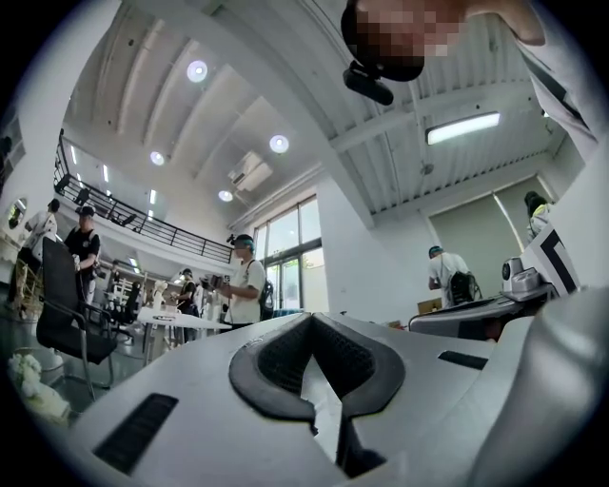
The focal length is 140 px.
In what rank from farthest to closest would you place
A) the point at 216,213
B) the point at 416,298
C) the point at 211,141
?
the point at 216,213
the point at 211,141
the point at 416,298

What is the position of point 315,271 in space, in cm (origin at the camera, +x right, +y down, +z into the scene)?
(20.1, 73.2, 357.5)

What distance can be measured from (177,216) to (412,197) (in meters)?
7.05

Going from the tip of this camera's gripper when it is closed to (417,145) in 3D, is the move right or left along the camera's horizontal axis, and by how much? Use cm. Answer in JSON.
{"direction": "right", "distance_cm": 142.2}

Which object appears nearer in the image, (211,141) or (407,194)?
(407,194)

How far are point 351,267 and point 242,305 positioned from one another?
2.26 m

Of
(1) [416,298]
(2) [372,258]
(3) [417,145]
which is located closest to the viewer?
(3) [417,145]

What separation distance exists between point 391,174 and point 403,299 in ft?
6.76

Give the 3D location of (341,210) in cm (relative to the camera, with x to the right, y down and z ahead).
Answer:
(81.2, -77.3, 337.7)

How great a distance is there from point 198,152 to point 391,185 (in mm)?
6070

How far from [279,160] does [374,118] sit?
379.3cm

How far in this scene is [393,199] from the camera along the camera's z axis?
2.37 m

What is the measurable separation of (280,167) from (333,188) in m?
2.13

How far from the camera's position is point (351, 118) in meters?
1.21

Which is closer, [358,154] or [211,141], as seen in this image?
[358,154]

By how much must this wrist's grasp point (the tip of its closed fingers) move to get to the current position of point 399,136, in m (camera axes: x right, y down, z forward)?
(1.102, -1.343, 1.222)

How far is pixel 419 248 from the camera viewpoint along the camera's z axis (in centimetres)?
220.3

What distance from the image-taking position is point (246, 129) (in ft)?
11.38

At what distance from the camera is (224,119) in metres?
3.18

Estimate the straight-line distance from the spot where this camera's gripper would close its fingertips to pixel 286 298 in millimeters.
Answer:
4013

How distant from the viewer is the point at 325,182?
12.971 feet

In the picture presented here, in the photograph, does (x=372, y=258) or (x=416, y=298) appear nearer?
(x=416, y=298)

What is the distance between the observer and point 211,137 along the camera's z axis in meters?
3.60

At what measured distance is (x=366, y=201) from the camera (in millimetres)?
2427

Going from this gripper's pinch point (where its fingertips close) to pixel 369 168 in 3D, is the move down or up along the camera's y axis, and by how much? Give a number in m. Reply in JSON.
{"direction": "up", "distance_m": 1.099}

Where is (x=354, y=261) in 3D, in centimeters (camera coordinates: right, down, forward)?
(96.0, 37.9, 284.8)

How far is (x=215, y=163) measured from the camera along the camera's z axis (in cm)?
435.4
